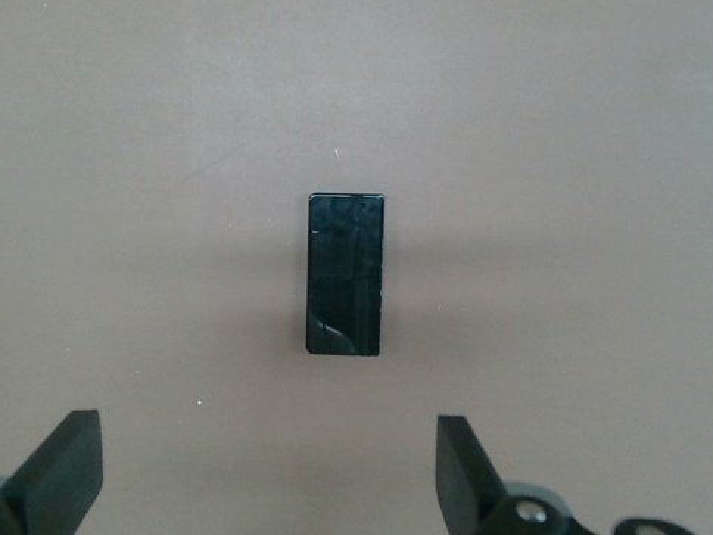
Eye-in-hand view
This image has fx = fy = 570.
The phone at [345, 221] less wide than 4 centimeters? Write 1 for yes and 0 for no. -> 0
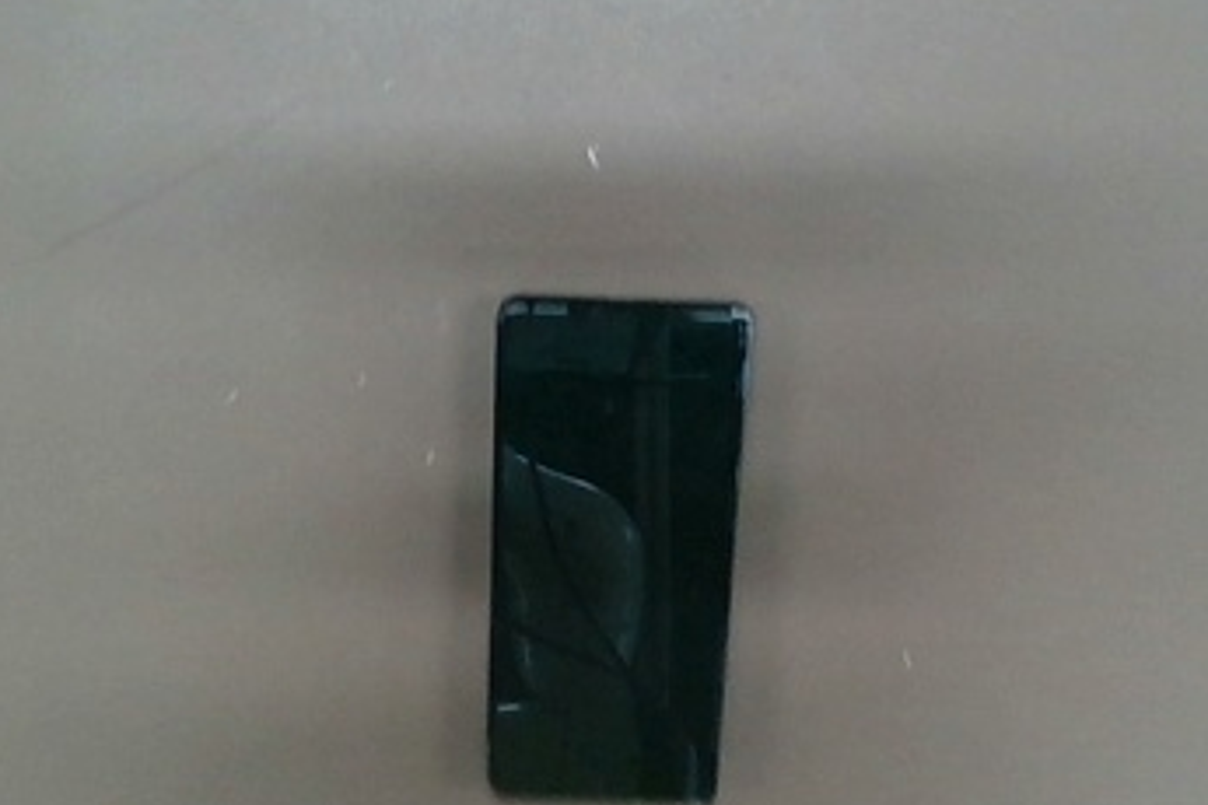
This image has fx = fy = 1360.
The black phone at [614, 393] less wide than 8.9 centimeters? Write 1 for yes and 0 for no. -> 1
